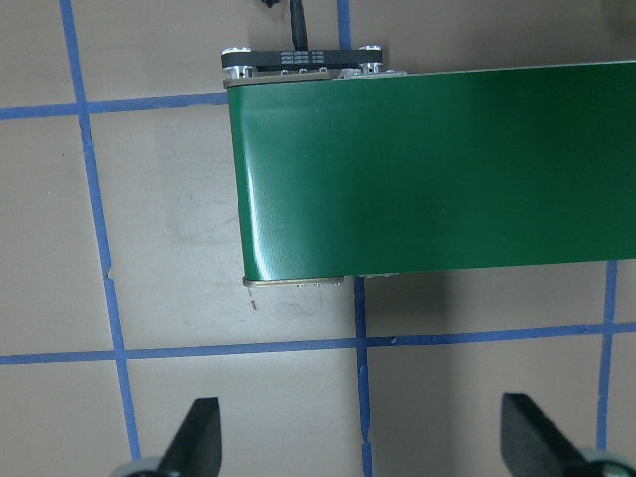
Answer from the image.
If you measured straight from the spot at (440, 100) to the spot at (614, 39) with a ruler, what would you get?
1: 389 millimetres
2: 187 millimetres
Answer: 2: 187 millimetres
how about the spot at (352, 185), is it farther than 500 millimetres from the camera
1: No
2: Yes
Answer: 1: No
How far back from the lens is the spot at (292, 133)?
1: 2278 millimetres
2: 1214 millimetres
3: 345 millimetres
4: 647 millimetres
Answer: 3: 345 millimetres
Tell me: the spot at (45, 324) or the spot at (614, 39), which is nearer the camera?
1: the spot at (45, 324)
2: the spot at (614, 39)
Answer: 2: the spot at (614, 39)
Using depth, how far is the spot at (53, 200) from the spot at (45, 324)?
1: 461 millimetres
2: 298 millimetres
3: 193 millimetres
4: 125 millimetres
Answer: 4: 125 millimetres
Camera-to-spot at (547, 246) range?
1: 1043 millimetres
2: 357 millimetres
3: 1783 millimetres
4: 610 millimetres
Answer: 2: 357 millimetres
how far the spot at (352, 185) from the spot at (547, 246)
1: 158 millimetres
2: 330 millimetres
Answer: 1: 158 millimetres
